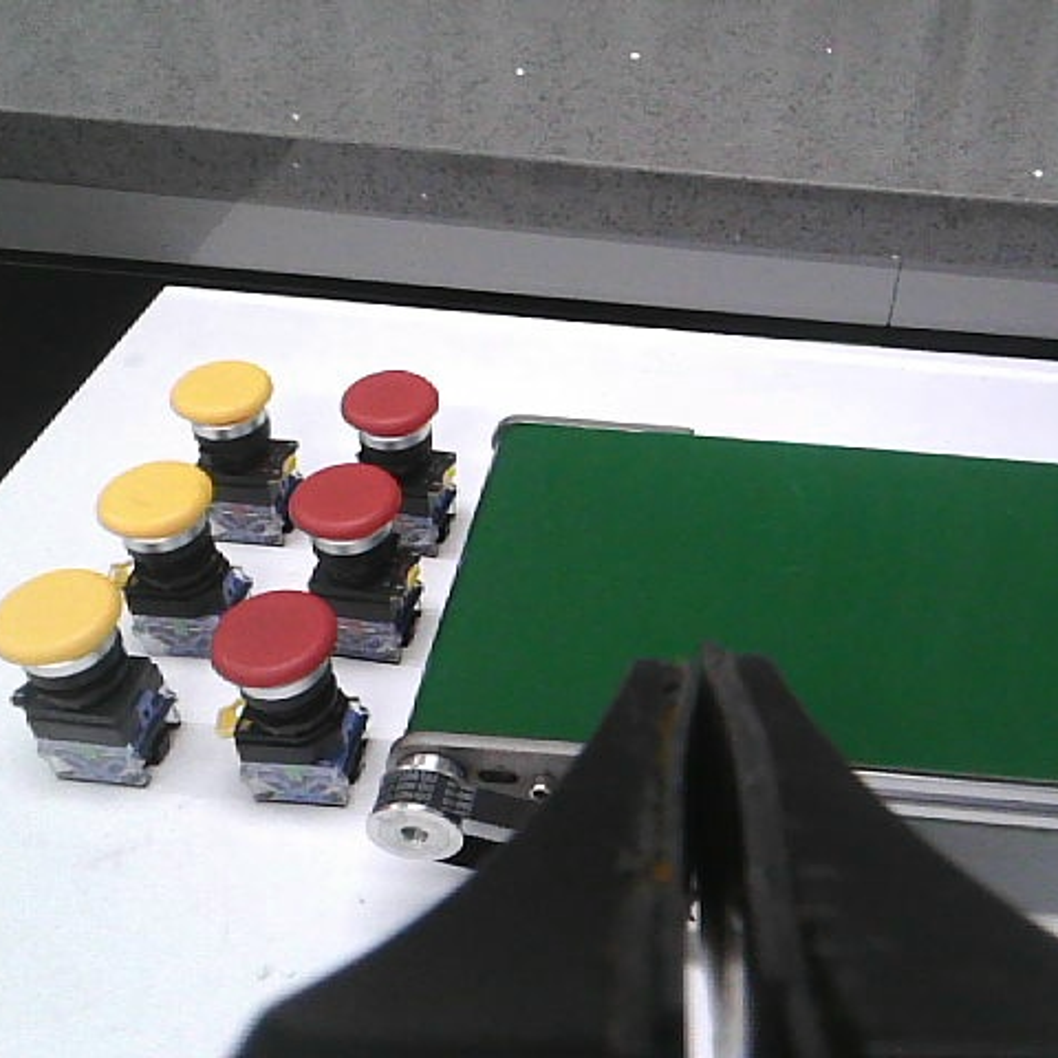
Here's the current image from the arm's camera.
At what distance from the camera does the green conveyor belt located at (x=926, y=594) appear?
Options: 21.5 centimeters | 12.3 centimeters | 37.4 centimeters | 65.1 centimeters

37.4 centimeters

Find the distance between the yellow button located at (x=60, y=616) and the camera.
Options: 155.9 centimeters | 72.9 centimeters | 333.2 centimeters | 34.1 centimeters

34.1 centimeters

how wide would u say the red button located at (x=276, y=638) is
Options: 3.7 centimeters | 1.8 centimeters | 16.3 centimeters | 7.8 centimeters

3.7 centimeters

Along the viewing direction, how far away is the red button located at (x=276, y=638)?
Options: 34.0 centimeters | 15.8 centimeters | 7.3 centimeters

34.0 centimeters

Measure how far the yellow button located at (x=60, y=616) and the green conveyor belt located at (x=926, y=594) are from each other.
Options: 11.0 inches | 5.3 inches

11.0 inches

